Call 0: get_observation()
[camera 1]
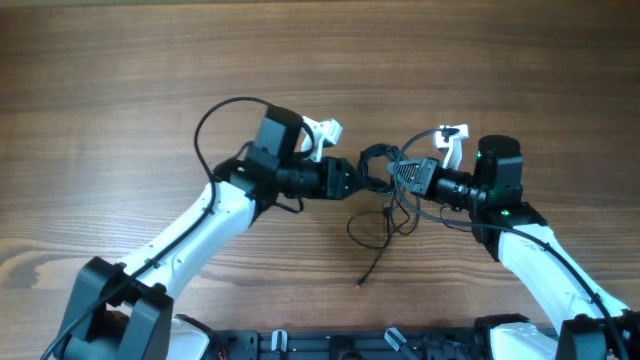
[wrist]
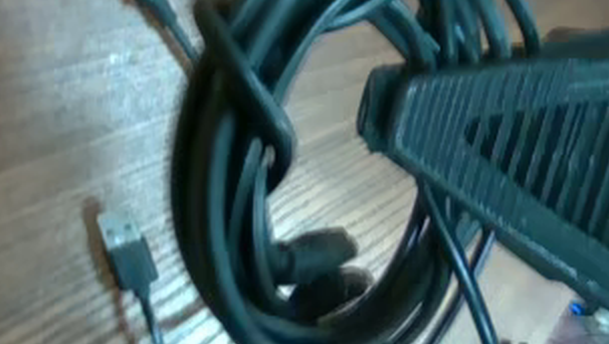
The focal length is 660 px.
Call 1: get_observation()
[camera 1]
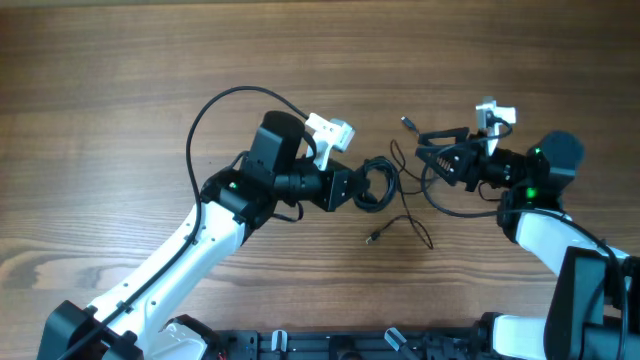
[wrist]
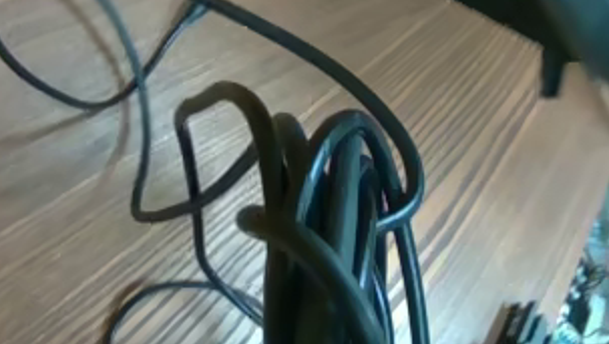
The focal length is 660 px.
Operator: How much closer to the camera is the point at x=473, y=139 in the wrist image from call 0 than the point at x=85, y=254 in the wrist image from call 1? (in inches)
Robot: 5.9 in.
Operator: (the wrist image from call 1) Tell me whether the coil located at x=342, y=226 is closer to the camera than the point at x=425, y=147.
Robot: Yes.
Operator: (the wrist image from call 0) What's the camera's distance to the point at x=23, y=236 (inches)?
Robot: Approximately 8.0 in.
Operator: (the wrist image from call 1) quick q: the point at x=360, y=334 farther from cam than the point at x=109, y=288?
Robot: No.
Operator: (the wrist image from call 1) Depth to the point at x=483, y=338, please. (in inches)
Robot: Approximately 18.4 in.
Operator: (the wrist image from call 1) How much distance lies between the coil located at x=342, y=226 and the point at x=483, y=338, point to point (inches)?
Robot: Approximately 16.3 in.
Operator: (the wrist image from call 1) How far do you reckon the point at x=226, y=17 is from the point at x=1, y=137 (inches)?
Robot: Approximately 5.9 in.
